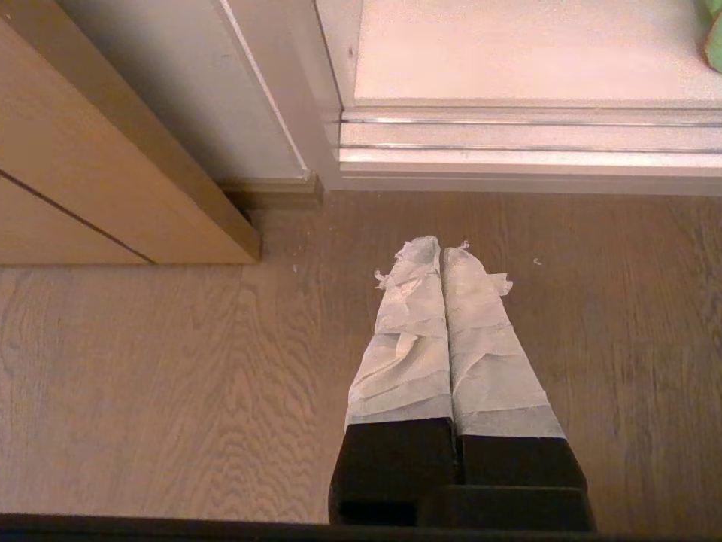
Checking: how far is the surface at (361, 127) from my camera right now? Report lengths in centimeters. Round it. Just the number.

69

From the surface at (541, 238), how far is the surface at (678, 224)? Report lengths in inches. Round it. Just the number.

8

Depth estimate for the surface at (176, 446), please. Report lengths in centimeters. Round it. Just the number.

66

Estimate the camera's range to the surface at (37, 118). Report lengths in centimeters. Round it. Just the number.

38

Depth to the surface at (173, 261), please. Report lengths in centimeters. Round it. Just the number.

71

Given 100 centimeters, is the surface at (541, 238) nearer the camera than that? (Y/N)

Y

